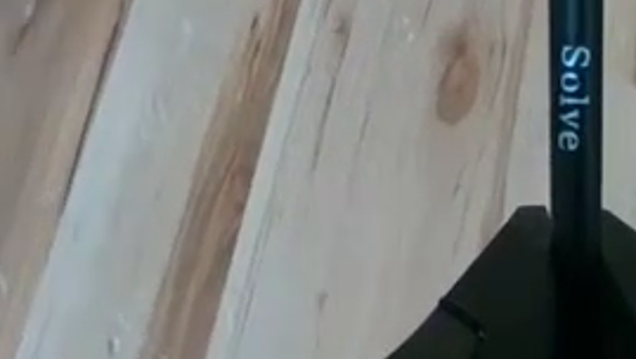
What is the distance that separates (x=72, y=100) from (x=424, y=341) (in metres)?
0.146

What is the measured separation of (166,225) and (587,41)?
0.146 m

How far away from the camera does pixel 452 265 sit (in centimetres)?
25.9

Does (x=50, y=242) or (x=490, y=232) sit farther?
(x=490, y=232)

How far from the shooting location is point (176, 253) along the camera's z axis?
0.208 m

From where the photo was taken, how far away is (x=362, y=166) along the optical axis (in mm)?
239

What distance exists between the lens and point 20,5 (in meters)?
0.190

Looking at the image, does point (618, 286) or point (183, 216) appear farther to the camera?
point (183, 216)

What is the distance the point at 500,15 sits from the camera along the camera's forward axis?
0.273 m

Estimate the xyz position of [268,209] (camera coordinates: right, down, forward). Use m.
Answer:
(-0.013, 0.008, 0.222)

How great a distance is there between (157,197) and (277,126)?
0.039 meters

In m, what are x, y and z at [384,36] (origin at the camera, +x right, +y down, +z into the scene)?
(0.021, -0.046, 0.245)

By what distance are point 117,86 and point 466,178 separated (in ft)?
0.391

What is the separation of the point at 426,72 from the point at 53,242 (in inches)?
4.83

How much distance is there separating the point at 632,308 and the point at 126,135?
0.153 m

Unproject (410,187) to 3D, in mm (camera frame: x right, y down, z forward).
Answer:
(30, 3, 249)

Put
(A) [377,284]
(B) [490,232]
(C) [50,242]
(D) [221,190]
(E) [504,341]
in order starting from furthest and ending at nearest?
(B) [490,232] > (A) [377,284] > (D) [221,190] > (C) [50,242] > (E) [504,341]

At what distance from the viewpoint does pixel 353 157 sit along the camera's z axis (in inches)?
9.34

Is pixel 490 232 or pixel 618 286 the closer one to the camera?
pixel 618 286

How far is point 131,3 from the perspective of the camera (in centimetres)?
20.3

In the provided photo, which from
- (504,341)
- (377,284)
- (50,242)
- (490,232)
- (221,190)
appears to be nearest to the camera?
(504,341)

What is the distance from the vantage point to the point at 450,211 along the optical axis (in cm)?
25.9

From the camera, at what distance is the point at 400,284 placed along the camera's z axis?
247 millimetres
